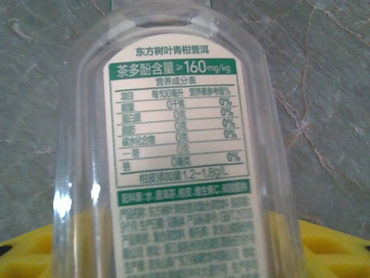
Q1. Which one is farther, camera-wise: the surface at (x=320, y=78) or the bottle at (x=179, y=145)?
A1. The surface at (x=320, y=78)

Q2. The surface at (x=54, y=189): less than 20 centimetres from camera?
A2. Yes

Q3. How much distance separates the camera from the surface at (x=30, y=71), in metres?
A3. Around 0.110 metres

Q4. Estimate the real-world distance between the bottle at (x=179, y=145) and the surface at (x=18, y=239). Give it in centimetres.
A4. Around 6.0 centimetres

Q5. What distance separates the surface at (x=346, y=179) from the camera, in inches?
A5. Around 4.4 inches

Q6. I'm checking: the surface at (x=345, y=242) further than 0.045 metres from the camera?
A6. Yes

